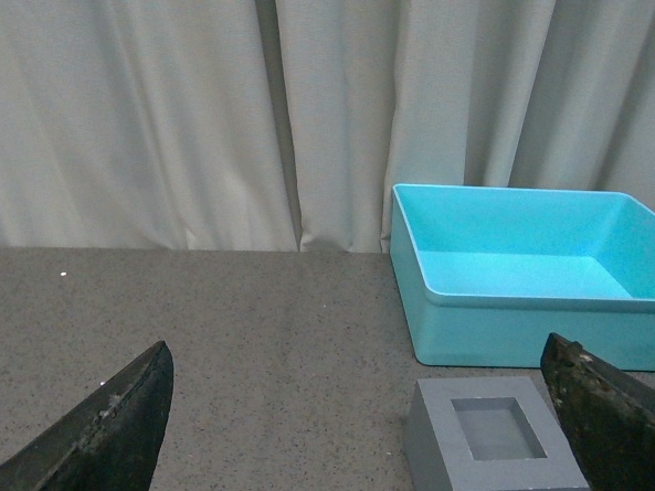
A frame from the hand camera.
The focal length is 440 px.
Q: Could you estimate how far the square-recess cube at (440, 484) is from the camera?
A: 29.0 cm
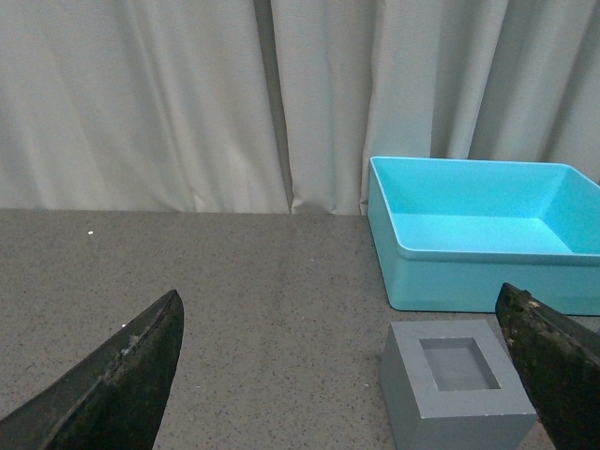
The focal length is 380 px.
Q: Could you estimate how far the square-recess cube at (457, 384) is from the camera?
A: 30.9 cm
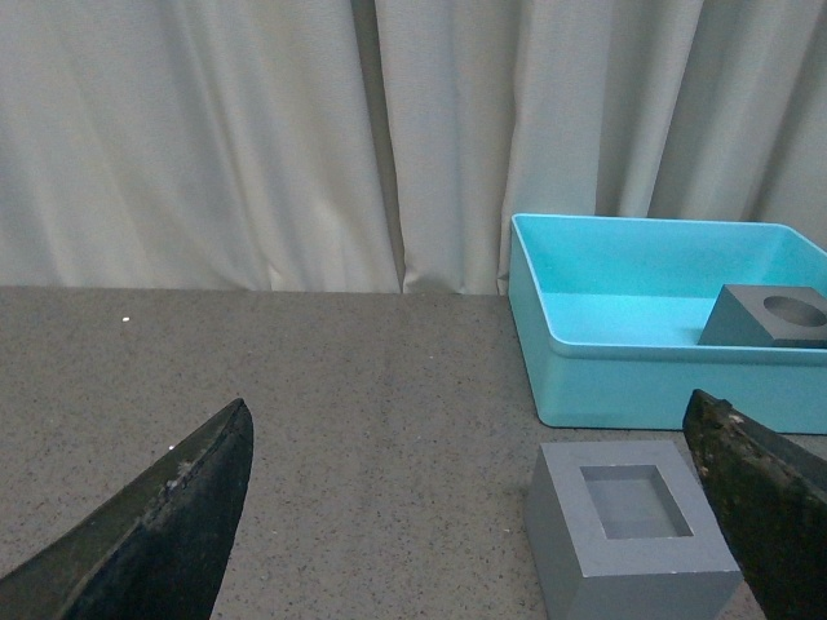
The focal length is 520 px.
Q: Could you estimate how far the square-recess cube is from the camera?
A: 30.6 cm
